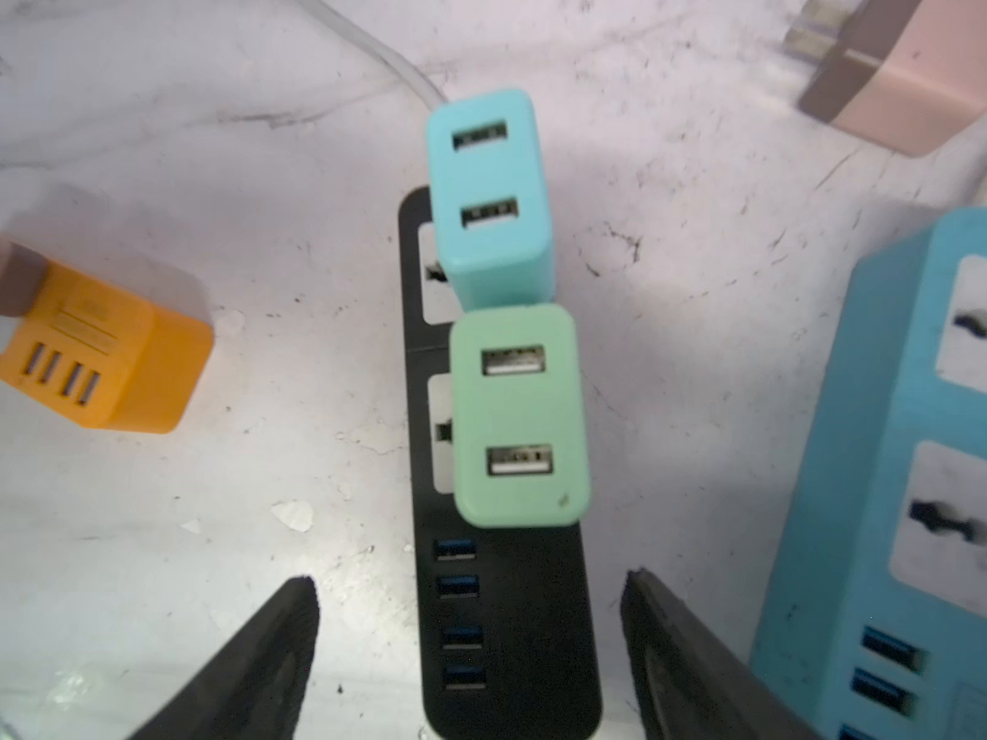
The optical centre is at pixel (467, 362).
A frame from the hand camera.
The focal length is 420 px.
Please report the offset of the green plug from the fingertips as a signed x, y, z triple in centimetres along the camera axes x right, y down, z forward. Answer: 1.1, -3.6, -1.5
